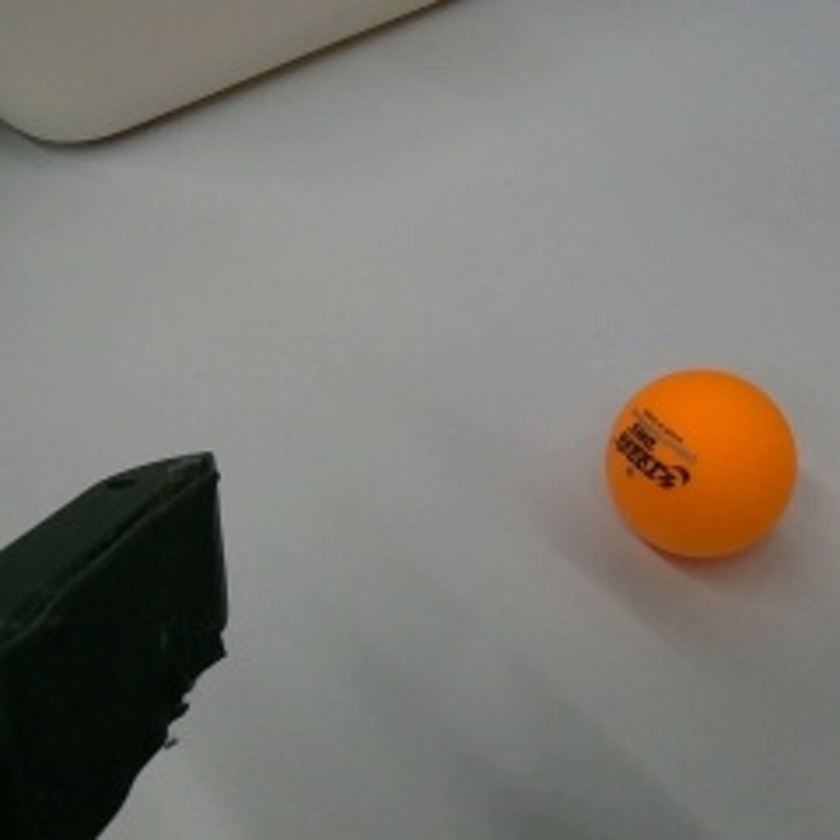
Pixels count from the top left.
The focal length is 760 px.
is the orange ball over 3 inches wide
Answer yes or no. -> No
